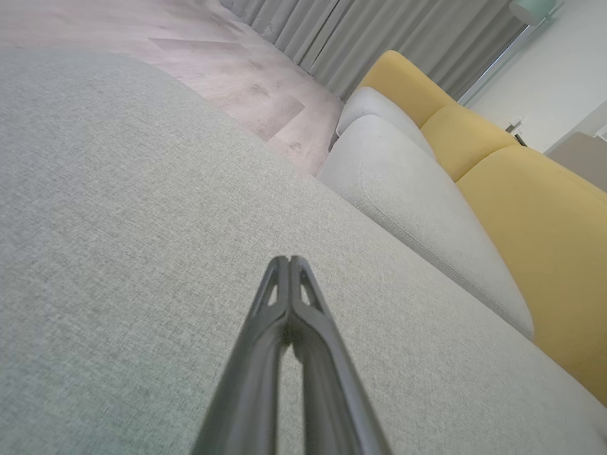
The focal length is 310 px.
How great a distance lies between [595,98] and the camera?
5.173ft

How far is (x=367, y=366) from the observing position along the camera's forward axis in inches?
8.03

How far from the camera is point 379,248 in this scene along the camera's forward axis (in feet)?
1.156

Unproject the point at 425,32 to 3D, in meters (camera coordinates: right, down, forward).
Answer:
(1.176, -1.882, 3.066)

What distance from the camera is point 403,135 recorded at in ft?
4.497

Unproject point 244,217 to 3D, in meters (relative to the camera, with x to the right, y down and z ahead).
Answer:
(-0.046, -0.008, 0.236)

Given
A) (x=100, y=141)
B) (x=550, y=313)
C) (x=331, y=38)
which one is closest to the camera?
(x=100, y=141)

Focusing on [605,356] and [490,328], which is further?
[605,356]

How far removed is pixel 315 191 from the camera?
0.370m

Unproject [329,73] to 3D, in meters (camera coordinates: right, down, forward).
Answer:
(0.274, -1.633, 3.347)

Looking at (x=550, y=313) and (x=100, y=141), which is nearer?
(x=100, y=141)

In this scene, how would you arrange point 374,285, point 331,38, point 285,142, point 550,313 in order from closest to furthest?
point 374,285, point 550,313, point 285,142, point 331,38

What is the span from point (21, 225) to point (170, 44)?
5.608ft

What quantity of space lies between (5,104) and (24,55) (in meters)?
0.092

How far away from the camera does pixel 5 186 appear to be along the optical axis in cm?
14.4

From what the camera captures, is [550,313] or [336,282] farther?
[550,313]

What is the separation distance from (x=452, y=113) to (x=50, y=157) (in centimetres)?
249.9

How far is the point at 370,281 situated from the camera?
0.281 metres

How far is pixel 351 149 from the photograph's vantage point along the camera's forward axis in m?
0.955

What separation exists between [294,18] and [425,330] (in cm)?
362.0

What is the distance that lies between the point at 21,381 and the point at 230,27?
122.89 inches

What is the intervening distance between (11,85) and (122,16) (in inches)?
63.30

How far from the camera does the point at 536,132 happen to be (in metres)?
1.829
